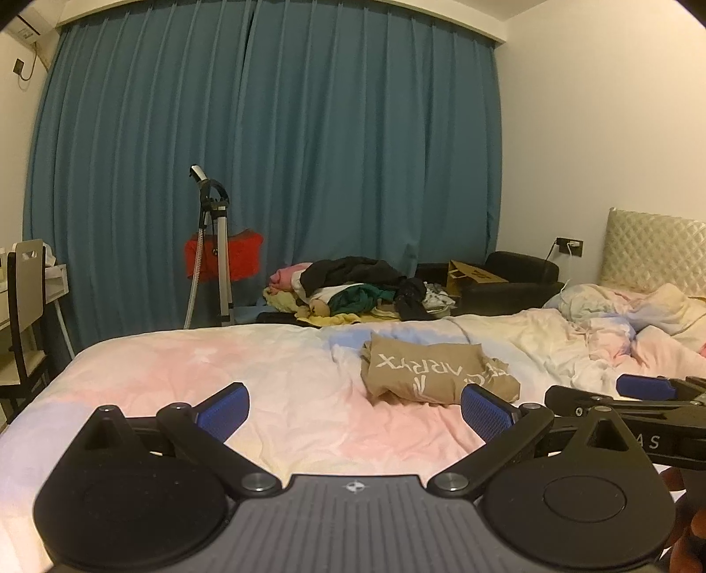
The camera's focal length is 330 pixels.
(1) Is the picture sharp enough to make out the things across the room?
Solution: Yes, the room is in fairly clear focus, and even the pile of clothes at the back can be made out.
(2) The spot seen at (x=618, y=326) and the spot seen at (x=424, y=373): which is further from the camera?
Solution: spot seen at (x=618, y=326)
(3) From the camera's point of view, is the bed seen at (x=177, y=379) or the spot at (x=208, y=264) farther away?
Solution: spot at (x=208, y=264)
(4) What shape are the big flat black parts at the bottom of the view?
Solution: They are rounded, almost like discs, with arms that taper toward the top.
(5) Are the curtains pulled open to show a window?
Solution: No, the curtains are drawn closed.
